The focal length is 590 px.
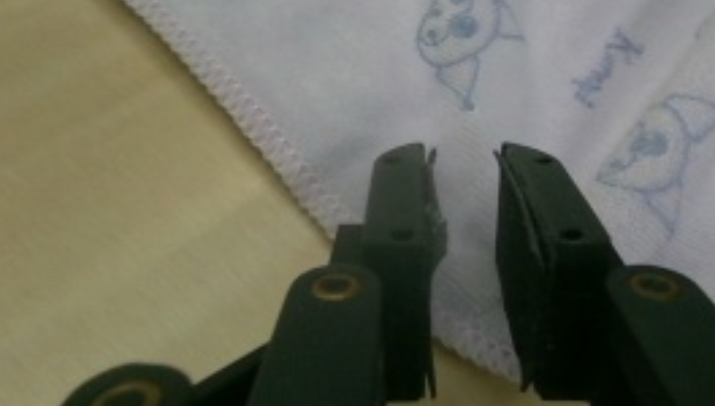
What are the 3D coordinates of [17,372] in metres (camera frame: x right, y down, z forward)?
(-0.068, 0.034, 0.127)

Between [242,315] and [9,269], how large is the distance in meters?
0.050

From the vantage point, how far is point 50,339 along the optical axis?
0.130 metres

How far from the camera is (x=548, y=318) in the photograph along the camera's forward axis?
7.6 cm

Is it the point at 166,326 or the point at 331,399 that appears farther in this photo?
the point at 166,326

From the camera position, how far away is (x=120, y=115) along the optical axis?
14.8 cm

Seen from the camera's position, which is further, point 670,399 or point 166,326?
point 166,326

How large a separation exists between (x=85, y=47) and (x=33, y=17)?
15 mm

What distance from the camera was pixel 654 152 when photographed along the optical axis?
0.131m

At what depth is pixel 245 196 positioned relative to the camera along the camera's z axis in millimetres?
136

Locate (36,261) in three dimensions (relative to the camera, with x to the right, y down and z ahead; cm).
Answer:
(-6.9, 1.2, 13.4)

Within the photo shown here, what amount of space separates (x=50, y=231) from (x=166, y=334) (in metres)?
0.035

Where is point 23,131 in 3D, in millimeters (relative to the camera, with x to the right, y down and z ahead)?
(-78, -17, 143)

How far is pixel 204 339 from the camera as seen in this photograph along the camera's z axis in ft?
0.439

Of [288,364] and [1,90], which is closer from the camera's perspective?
[288,364]

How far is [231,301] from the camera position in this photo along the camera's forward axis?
13.7 centimetres

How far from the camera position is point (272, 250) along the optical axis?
132 mm

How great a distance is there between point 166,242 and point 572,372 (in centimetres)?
9.6

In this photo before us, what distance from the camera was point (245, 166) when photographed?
138mm

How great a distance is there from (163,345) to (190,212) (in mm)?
30

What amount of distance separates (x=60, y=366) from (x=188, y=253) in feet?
0.109
